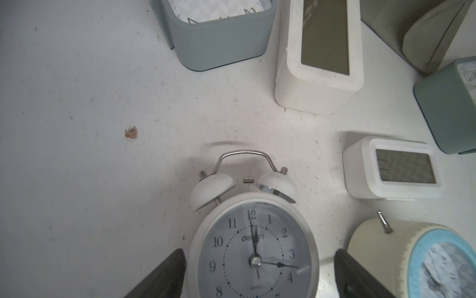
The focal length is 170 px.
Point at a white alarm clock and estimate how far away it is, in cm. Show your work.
Pixel: (392, 170)
Edge pixels: (392, 200), (395, 139)
Size in the image = sqrt((395 - 392)**2 + (200 - 139)**2) = 61 px
Physical size ~ 5.6 cm
Distance from the camera = focal length * physical size / size in the image = 170 * 5.6 / 61 = 15.6 cm
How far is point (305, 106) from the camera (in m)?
0.177
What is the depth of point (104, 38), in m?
0.172
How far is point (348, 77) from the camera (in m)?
0.153
